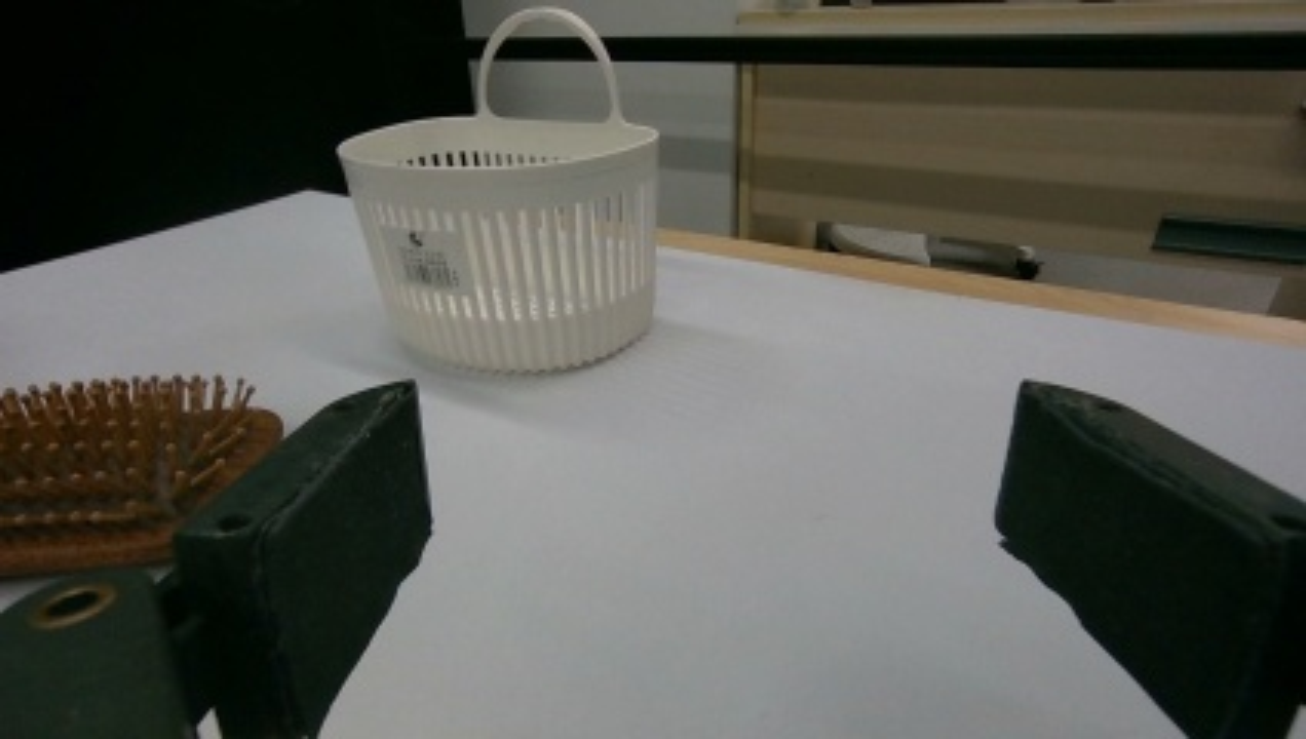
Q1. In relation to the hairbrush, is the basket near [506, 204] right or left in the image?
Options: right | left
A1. right

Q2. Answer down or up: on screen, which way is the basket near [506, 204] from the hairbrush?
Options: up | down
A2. up

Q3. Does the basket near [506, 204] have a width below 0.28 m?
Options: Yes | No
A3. Yes

